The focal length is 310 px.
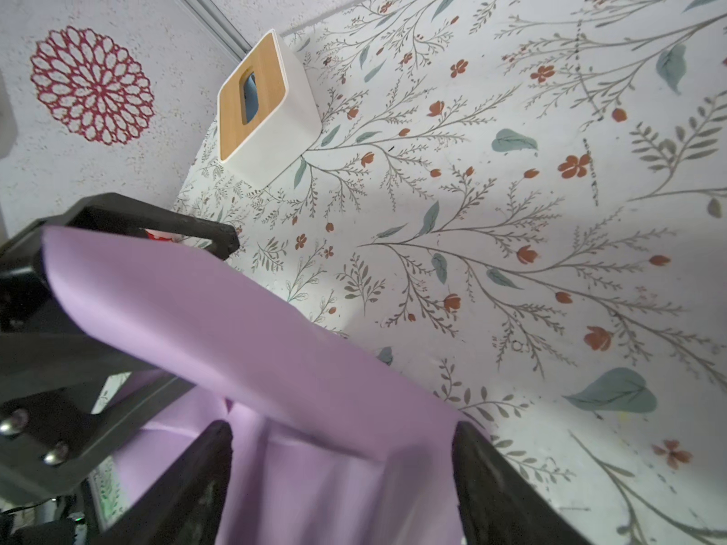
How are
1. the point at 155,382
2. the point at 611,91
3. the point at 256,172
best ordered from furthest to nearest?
the point at 256,172
the point at 611,91
the point at 155,382

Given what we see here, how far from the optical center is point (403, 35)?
1.115 ft

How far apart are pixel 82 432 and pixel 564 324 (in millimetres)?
229

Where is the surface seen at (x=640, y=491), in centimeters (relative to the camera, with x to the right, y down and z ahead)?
(12.2, 9.0, 14.7)

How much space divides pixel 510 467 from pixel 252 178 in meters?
0.384

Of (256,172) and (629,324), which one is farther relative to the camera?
(256,172)

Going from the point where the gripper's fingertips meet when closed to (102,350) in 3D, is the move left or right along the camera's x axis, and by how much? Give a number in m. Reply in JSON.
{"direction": "left", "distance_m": 0.078}

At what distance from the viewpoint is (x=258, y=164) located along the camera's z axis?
14.37 inches

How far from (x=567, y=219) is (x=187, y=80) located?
719mm

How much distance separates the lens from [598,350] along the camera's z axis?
169 mm

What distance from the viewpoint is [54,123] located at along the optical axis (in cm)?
46.6

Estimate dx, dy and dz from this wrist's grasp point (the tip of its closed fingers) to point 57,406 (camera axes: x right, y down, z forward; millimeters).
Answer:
(-100, -5, 3)

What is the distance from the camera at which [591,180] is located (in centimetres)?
19.6

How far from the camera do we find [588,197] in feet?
0.637

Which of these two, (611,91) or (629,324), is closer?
(629,324)

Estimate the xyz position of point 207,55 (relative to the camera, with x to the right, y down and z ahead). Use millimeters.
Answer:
(-332, -431, 616)

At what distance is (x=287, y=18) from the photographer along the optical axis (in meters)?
0.544

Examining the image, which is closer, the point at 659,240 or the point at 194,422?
the point at 194,422

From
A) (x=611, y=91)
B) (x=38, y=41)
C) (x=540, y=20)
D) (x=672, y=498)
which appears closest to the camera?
(x=672, y=498)

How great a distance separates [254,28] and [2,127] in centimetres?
66.3

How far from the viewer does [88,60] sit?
18.88 inches

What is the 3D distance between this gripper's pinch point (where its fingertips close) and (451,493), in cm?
9.8

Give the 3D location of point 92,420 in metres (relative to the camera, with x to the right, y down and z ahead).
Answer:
(-0.103, 0.052, 0.109)

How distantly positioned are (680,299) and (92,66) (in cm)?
78.1

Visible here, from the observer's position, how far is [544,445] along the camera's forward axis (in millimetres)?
168

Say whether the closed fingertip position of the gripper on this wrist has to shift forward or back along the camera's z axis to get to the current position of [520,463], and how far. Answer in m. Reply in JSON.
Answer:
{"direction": "forward", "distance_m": 0.075}

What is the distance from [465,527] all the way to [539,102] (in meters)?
0.251
